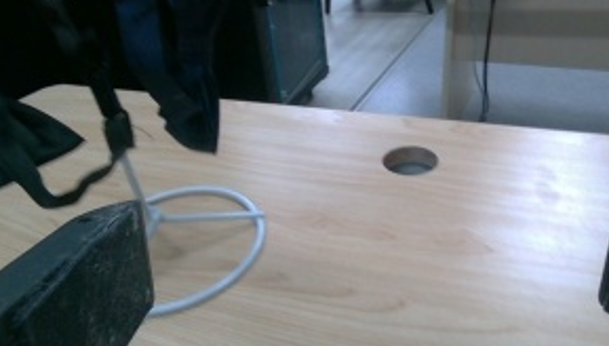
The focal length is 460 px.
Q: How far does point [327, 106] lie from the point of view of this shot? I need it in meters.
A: About 2.05m
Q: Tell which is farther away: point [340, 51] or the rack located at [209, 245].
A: Point [340, 51]
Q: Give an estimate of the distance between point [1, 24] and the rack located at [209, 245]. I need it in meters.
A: About 1.26m
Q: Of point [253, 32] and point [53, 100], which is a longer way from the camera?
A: Point [253, 32]
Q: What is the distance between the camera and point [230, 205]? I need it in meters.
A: About 0.38m
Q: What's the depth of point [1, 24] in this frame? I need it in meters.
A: About 1.27m
